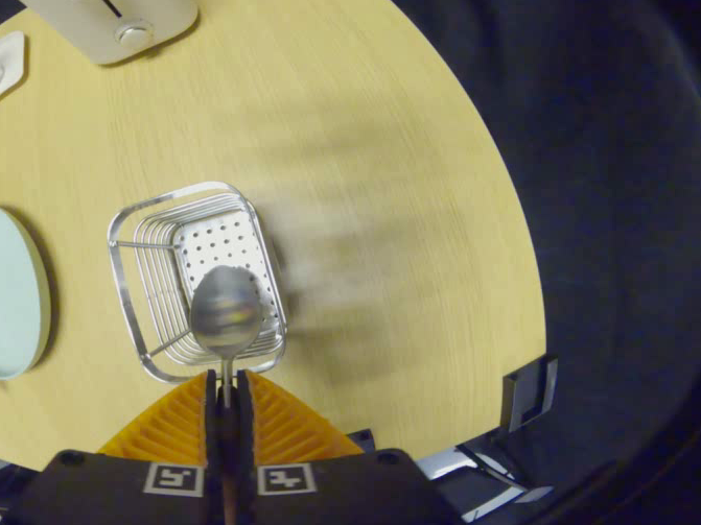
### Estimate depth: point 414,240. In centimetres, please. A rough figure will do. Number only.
26

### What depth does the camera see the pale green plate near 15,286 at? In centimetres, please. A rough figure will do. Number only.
19

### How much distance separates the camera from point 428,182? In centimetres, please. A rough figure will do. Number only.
26

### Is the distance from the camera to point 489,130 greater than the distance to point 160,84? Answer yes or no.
yes

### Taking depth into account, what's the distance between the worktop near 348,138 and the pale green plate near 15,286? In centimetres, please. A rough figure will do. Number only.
34

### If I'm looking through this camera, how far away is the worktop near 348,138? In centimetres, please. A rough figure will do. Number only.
25

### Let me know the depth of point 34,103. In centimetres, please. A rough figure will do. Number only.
20

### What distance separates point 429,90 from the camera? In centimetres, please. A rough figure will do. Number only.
27

